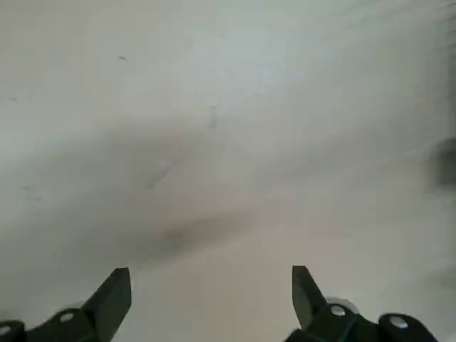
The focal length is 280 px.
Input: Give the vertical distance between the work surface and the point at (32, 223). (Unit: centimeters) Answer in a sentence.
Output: Relative to the work surface, the height of the point at (32, 223) is 0.0cm.
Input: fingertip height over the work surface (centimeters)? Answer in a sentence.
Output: The fingertips are 13.5cm off the work surface.
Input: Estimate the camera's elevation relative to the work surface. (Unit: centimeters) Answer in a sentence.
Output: The camera is 27.2cm above the work surface.
